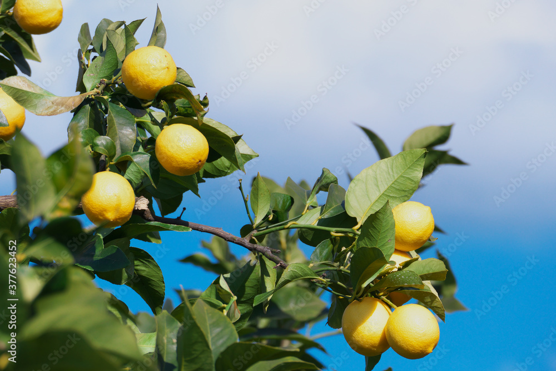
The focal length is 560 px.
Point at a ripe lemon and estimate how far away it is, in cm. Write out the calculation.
Location: (366, 326)
Edges: (364, 297), (368, 356)
Apparent span = sqrt((368 - 364)**2 + (356 - 297)**2) = 59 px
True span ~ 7.1 cm
Depth = focal length * true span / apparent span = 560 * 7.1 / 59 = 67.4 cm
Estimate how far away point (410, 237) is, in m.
0.729
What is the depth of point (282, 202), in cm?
87.7
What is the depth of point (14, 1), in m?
0.898
